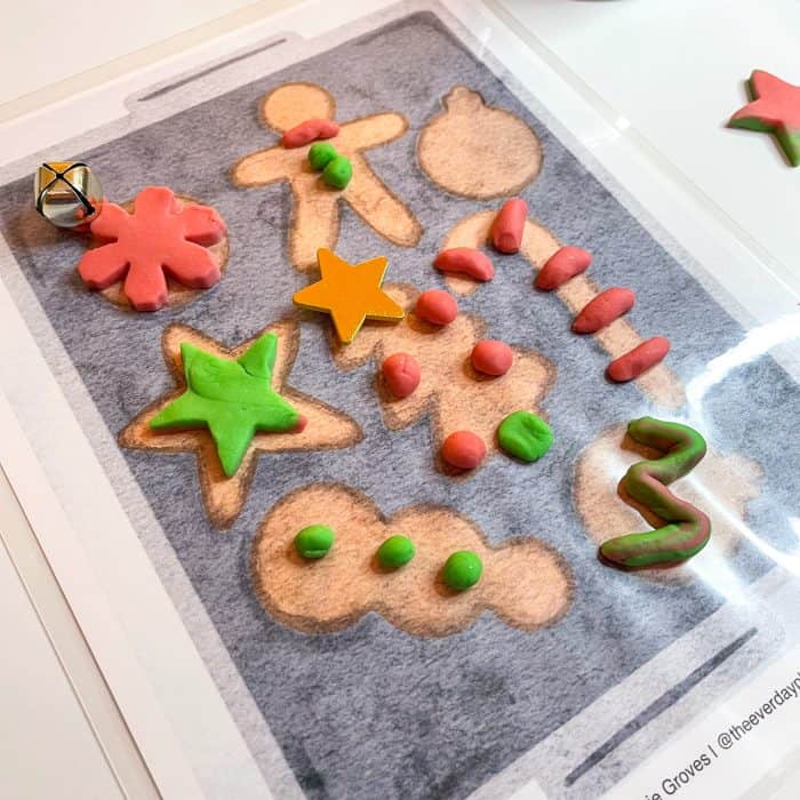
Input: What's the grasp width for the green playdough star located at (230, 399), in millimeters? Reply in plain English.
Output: In reality, the green playdough star located at (230, 399) is 42 mm wide.
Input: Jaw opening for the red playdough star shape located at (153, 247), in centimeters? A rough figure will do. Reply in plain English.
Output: The real width of the red playdough star shape located at (153, 247) is roughly 5 cm.
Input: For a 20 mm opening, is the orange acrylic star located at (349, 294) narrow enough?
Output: nope
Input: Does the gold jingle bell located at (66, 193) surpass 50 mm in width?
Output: nope
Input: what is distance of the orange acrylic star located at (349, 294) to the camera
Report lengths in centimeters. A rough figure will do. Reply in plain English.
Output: The orange acrylic star located at (349, 294) sits 48 cm from the camera.
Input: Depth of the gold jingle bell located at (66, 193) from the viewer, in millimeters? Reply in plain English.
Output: From the lens, the gold jingle bell located at (66, 193) is about 480 mm away.
